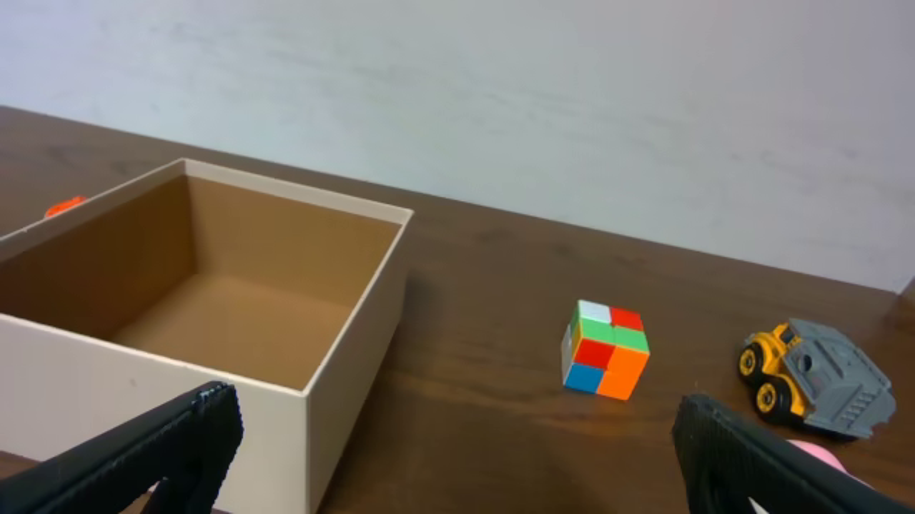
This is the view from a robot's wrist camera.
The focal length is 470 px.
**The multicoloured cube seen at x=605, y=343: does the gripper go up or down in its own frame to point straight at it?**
down

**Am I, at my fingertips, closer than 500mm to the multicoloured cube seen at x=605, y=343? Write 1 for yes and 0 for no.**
1

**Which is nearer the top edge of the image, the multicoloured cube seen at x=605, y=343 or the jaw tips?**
the multicoloured cube seen at x=605, y=343

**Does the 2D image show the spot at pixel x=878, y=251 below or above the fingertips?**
above

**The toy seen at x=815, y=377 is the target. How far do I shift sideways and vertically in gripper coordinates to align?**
right by 258mm, down by 145mm

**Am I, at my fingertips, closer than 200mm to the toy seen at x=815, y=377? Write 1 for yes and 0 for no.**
0

